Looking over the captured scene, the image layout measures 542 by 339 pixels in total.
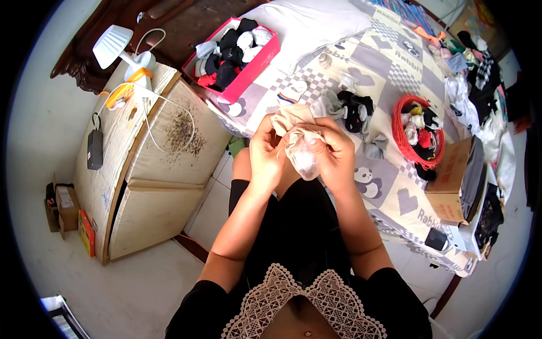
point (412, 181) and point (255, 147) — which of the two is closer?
point (255, 147)

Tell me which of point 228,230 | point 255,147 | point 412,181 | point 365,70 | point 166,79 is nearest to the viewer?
point 255,147

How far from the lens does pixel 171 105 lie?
1.427 feet

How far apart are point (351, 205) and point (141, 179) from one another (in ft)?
1.915

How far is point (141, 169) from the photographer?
0.432 metres

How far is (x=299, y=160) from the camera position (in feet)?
0.878

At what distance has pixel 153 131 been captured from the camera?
0.424 m

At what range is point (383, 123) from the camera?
0.550 meters

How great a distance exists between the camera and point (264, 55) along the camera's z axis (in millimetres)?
512

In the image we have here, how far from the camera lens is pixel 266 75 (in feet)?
1.942

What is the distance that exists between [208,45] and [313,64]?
0.409 metres

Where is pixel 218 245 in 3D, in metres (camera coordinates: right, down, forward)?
(-0.112, 0.165, 0.332)

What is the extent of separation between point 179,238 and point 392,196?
116.0 centimetres

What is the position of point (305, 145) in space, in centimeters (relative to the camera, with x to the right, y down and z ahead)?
(4.9, -3.2, 25.1)

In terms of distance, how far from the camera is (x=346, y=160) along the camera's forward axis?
0.762ft

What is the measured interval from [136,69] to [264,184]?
0.544 metres

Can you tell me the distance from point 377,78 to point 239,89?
591 millimetres

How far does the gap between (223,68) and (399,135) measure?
0.615 meters

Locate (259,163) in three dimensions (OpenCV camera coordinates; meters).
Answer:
(-0.019, -0.005, 0.258)

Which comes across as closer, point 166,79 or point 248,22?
point 166,79

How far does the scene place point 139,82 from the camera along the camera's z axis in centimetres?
33.9

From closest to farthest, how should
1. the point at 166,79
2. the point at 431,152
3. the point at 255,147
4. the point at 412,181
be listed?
the point at 255,147, the point at 166,79, the point at 431,152, the point at 412,181

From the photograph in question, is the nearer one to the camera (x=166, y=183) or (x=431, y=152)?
(x=431, y=152)
